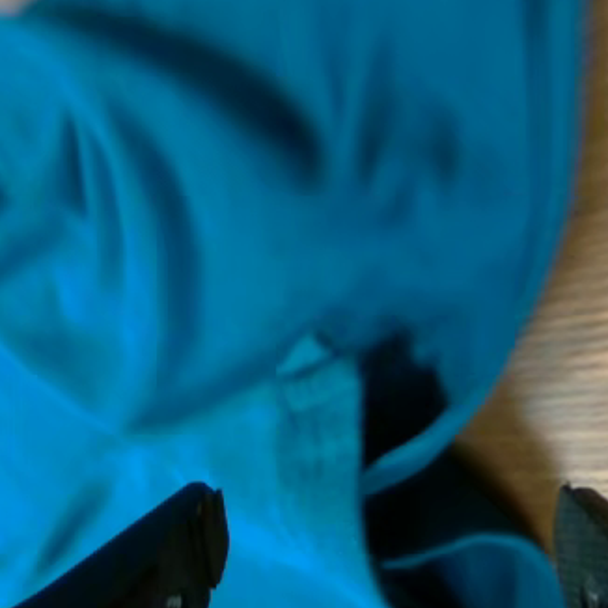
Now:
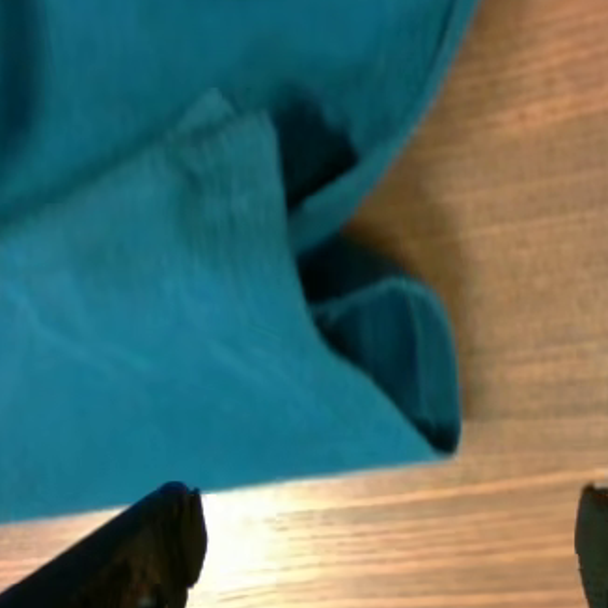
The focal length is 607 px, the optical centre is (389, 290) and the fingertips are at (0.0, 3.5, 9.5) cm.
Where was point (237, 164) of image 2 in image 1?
[324, 410]
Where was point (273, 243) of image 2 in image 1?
[347, 495]
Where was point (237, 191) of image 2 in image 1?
[324, 435]
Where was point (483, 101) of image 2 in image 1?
[584, 341]
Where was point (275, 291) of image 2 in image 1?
[347, 543]
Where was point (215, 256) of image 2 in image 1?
[303, 495]
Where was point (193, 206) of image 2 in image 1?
[290, 441]
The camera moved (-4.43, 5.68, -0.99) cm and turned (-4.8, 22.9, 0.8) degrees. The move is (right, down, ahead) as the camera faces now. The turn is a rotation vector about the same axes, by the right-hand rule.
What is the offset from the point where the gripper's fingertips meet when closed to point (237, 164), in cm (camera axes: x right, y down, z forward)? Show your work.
In image 1: (324, 410)
Lens distortion: small
Corrected for the turn = (324, 410) rotated by (4.8, -22.9, -0.8) degrees = (57, 373)
Disparity in y = 373 - 164 = 209 px
Pixels from centre = 373 - 290 = 83 px
Depth = (focal length · move down - pixels from centre · move ahead) / disparity = (607 · 5.68 - 83 · (-0.99)) / 209 = (3447.76 - (-82.17)) / 209 = 3529.93 / 209 = 16.9 cm
Right of the camera = (x - centre x) · depth / focal length = (237 - 389) · 16.9 / 607 = -4.2 cm
Down from the camera = (y - centre y) · depth / focal length = (164 - 290) · 16.9 / 607 = -3.5 cm
From the fingertips = (right, down, depth) - fingertips = (-4.2, -3.5, 16.9) - (0.0, 3.5, 9.5) = (-4.2, -7.0, 7.4) cm
Between the fingers? no
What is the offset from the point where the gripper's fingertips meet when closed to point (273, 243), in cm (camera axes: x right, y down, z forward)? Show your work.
In image 1: (347, 495)
Lens distortion: small
Corrected for the turn = (347, 495) rotated by (4.8, -22.9, -0.8) degrees = (89, 462)
Disparity in y = 462 - 243 = 219 px
Pixels from centre = 462 - 290 = 172 px
Depth = (focal length · move down - pixels from centre · move ahead) / disparity = (607 · 5.68 - 172 · (-0.99)) / 219 = (3447.76 - (-170.28)) / 219 = 3618.04 / 219 = 16.5 cm
Right of the camera = (x - centre x) · depth / focal length = (273 - 389) · 16.5 / 607 = -3.2 cm
Down from the camera = (y - centre y) · depth / focal length = (243 - 290) · 16.5 / 607 = -1.3 cm
From the fingertips = (right, down, depth) - fingertips = (-3.2, -1.3, 16.5) - (0.0, 3.5, 9.5) = (-3.2, -4.8, 7.0) cm
Between the fingers? no
